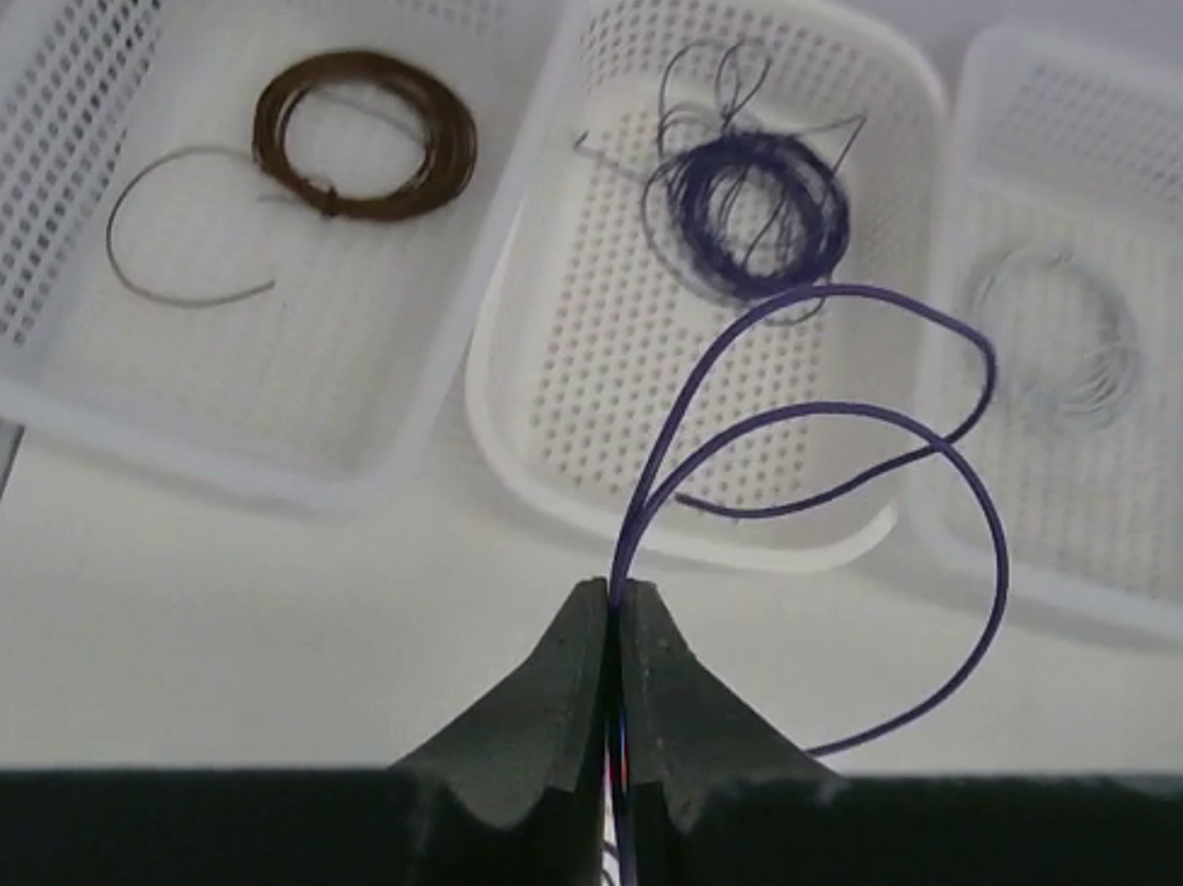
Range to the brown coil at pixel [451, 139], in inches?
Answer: Approx. 23.4 in
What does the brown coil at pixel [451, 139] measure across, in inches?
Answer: Approx. 5.3 in
